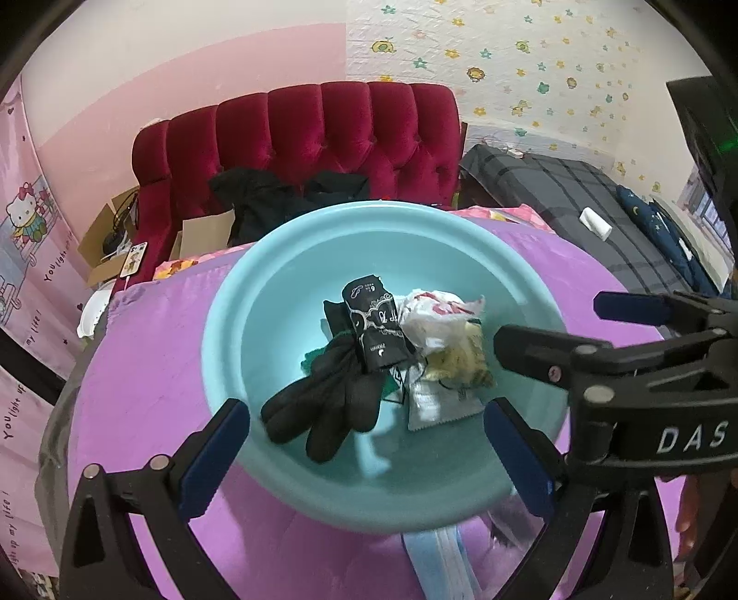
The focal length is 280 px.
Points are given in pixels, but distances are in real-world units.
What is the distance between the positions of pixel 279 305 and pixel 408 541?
225 millimetres

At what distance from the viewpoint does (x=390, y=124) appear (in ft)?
2.74

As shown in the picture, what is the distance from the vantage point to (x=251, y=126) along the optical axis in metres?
0.72

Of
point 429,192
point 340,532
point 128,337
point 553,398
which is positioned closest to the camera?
point 553,398

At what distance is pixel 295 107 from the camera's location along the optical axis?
2.399 ft

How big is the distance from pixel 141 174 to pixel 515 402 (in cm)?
116.7

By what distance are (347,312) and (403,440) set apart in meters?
0.12

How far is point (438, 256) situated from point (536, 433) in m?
0.22

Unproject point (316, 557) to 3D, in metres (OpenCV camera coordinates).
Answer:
(-0.038, 0.187, 0.164)

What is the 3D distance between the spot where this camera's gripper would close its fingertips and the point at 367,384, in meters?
0.05

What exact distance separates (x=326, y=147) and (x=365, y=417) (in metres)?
0.96

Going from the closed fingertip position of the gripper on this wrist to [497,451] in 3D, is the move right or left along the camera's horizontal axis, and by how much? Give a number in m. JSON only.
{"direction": "right", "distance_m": 0.052}

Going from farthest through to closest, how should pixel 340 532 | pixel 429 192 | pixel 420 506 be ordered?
pixel 429 192, pixel 340 532, pixel 420 506

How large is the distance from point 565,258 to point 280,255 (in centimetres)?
40.3

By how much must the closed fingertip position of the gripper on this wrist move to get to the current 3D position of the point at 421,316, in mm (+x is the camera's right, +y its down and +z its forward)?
(39, -37, 58)

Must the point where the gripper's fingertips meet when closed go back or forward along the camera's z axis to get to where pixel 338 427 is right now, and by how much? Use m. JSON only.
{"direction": "forward", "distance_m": 0.033}

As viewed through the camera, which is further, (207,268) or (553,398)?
(207,268)

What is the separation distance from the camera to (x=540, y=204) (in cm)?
83.6

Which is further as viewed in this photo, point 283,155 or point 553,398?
point 283,155

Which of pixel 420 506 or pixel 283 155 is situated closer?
pixel 420 506

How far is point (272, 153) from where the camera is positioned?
2.640 ft

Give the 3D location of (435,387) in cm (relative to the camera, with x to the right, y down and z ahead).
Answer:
(5.9, 5.6, 22.6)

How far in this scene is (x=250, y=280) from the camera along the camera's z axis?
215mm

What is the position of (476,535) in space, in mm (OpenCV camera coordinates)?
(93, 179, 172)

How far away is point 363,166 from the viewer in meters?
0.91

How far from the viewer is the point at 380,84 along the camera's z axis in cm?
76.8

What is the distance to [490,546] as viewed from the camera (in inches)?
6.47
